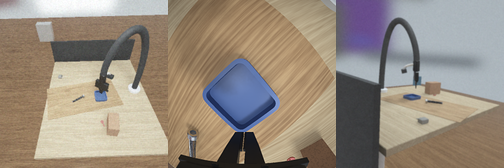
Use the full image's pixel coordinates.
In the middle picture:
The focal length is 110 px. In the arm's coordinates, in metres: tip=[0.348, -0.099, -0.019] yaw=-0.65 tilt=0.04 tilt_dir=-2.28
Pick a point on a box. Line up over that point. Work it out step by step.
Box: at (321, 160)
Spot straight below the gripper: (246, 109)
Offset right in the image: about 0.145 m
Offset up in the image: about -0.107 m
Image right, in the arm's axes = (cos(yaw), sin(yaw)) = (cos(-0.65), sin(-0.65)) = (0.796, -0.605)
Image up, in the arm's axes = (-sin(yaw), cos(yaw)) = (0.605, 0.796)
Move = offset right * image right + offset up * image up = 0.145 * (0.796, -0.605) + (-0.107) * (0.605, 0.796) = (0.051, -0.173) m
New position = tip + move = (0.348, -0.099) + (0.051, -0.173) = (0.399, -0.272) m
Distance to move = sqrt(0.051^2 + (-0.173)^2) = 0.180 m
Already lined up (within 0.02 m)? 0.180 >= 0.02, so no
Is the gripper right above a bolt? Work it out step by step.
Bolt: at (192, 136)
Spot straight below the gripper: (246, 109)
Offset right in the image: about -0.104 m
Offset up in the image: about -0.051 m
Image right, in the arm's axes = (cos(yaw), sin(yaw)) = (cos(-0.65), sin(-0.65)) = (0.796, -0.605)
Image up, in the arm's axes = (-sin(yaw), cos(yaw)) = (0.605, 0.796)
Move = offset right * image right + offset up * image up = -0.104 * (0.796, -0.605) + (-0.051) * (0.605, 0.796) = (-0.114, 0.022) m
New position = tip + move = (0.348, -0.099) + (-0.114, 0.022) = (0.234, -0.077) m
Distance to move = sqrt((-0.114)^2 + 0.022^2) = 0.116 m
Lined up (within 0.02 m)? 0.116 >= 0.02, so no
